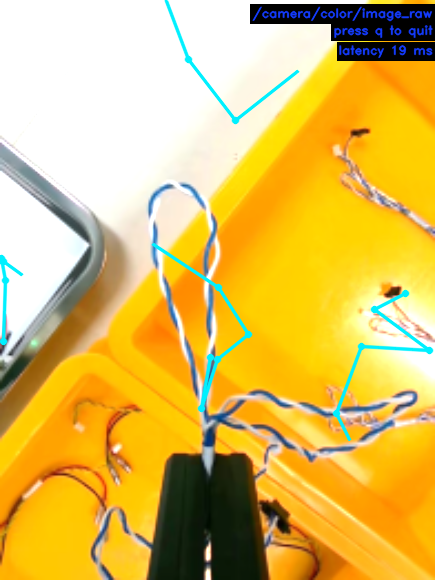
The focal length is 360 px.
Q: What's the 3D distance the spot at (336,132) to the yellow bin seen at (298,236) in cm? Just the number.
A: 8.6
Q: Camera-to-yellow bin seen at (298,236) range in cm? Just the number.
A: 29.2
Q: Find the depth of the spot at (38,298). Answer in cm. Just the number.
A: 29.3
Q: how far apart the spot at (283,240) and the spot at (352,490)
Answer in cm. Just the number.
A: 21.8
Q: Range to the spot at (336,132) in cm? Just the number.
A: 28.1
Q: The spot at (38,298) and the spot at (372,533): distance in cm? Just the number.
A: 31.5
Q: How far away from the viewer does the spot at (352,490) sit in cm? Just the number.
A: 29.8
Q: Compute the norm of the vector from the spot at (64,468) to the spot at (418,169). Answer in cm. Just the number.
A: 39.1
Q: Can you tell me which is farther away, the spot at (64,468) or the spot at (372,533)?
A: spot at (64,468)
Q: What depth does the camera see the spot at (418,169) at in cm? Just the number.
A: 28.5
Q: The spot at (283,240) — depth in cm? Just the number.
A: 29.2
